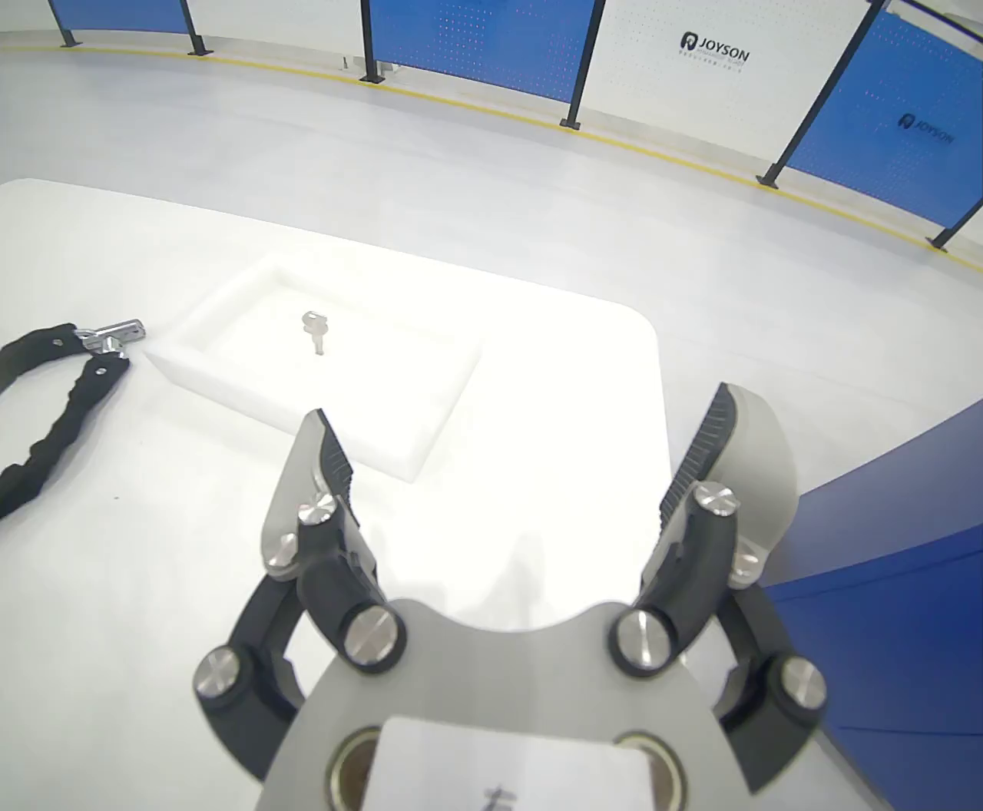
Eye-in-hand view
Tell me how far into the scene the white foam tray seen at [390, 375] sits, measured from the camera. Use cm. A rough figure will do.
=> 35 cm
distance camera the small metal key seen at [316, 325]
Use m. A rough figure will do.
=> 0.34 m
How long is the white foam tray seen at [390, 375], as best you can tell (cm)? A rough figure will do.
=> 26 cm
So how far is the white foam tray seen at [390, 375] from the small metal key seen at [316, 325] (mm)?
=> 86 mm
